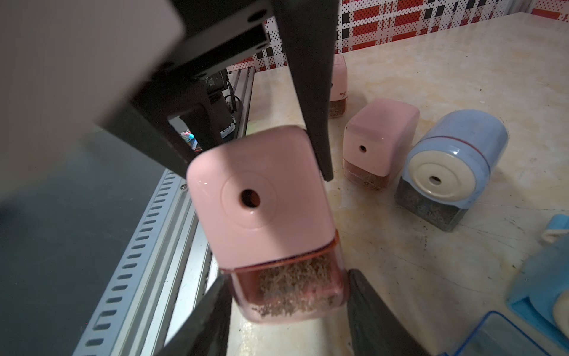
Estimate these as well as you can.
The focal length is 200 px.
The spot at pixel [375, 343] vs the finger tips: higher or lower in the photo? lower
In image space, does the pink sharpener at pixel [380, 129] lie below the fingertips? no
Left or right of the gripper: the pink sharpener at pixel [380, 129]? right
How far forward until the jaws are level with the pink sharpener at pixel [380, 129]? about 0.134 m
